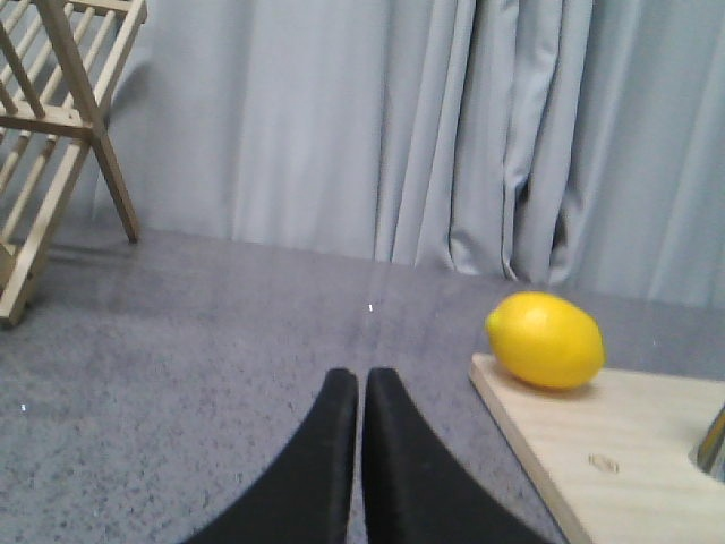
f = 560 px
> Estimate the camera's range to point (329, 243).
77.9 centimetres.
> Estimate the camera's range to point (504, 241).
77.9 centimetres.
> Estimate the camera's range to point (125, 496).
26.8 centimetres.
